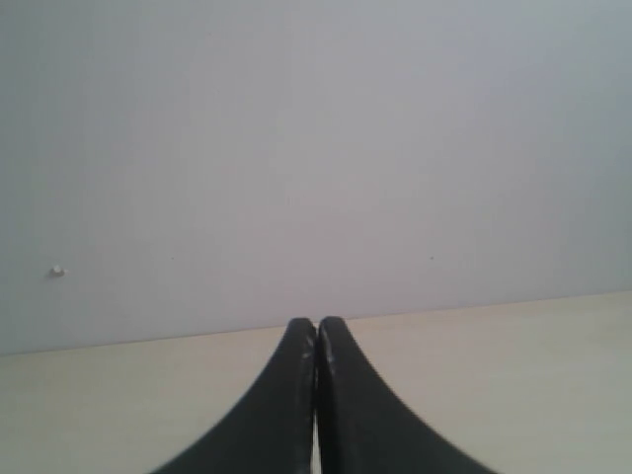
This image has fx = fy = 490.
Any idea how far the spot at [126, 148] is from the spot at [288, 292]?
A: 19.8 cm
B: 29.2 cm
B
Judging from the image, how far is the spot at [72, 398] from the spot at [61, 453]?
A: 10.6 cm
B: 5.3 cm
A
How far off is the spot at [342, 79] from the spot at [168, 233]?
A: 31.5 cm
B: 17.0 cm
A
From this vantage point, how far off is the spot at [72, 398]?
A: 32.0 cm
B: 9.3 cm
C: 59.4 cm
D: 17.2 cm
C
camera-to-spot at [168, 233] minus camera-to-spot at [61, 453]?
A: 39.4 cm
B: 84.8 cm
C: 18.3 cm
C
